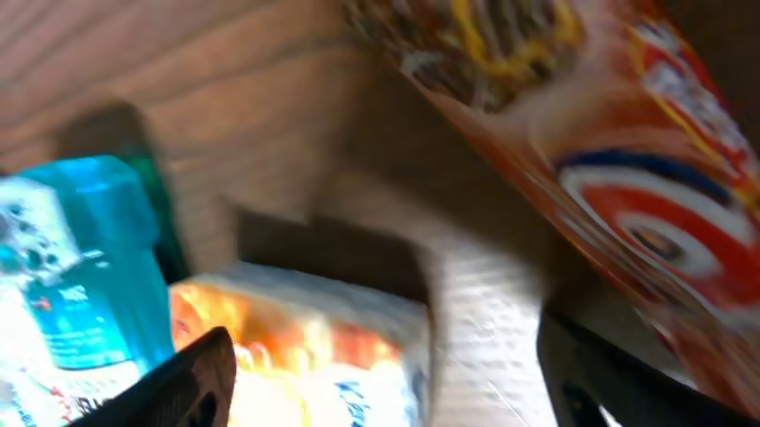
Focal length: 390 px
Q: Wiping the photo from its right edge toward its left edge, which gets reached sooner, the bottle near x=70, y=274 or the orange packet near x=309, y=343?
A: the orange packet
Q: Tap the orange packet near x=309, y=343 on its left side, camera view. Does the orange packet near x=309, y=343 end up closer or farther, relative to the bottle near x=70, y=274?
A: farther
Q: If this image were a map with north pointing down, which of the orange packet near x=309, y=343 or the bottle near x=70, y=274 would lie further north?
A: the orange packet
